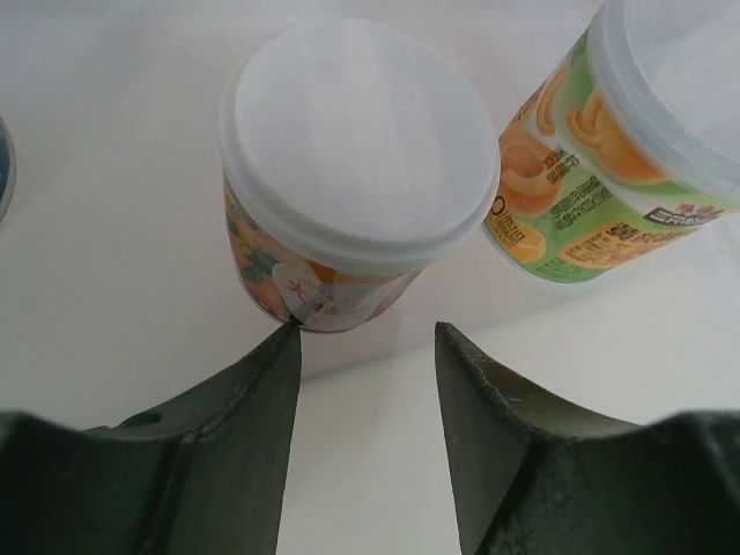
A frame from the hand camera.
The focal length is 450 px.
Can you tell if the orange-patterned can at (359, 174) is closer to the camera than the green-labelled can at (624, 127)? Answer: Yes.
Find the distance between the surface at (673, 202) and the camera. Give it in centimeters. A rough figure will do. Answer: 12 cm.
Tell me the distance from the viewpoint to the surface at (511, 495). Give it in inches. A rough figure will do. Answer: 3 in.
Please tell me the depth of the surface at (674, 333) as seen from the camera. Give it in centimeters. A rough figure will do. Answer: 19 cm.
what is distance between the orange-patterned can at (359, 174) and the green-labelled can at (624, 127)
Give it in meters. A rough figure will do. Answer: 0.08 m.
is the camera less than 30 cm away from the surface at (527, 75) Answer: Yes.
